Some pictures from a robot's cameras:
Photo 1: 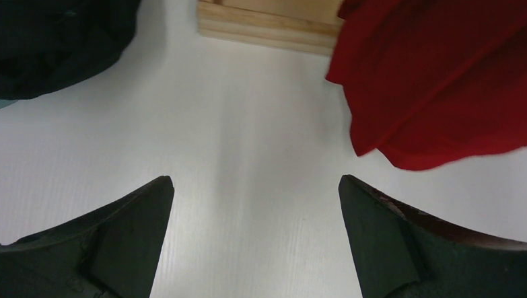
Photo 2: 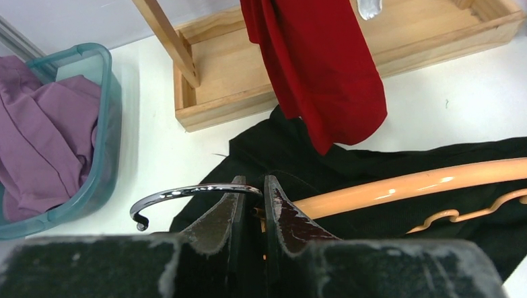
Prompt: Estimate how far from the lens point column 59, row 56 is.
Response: Approximately 0.578 m.

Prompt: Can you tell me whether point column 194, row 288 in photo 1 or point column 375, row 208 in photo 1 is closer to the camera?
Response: Point column 375, row 208 in photo 1.

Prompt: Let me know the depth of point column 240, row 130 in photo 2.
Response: Approximately 0.507 m.

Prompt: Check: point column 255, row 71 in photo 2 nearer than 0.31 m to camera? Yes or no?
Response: No.

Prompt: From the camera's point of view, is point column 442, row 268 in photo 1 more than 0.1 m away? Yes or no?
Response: No.

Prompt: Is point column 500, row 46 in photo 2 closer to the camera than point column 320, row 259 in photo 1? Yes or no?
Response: No.

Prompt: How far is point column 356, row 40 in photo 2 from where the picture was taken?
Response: Approximately 0.253 m.

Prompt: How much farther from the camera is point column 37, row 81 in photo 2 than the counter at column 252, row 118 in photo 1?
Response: 0.217 m.

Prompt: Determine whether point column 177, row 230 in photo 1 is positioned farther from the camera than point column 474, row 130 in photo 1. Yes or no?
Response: Yes.

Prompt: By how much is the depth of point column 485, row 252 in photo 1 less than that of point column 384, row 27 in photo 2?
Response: 0.489 m.

